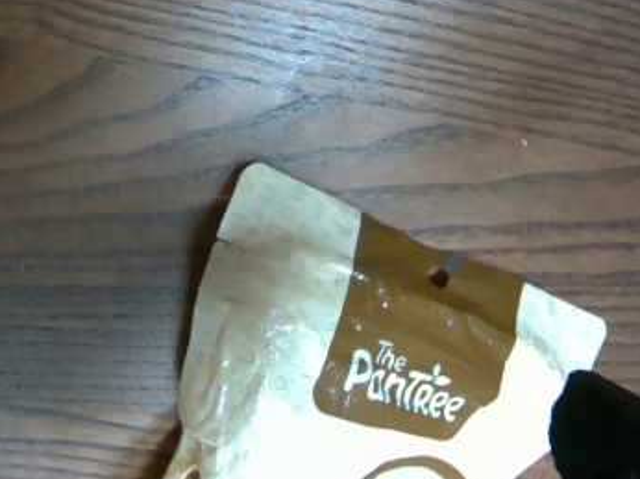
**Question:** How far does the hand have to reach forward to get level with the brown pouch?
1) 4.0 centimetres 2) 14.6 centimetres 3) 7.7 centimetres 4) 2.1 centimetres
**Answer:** 3

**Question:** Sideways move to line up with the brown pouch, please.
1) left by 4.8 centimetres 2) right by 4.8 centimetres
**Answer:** 2

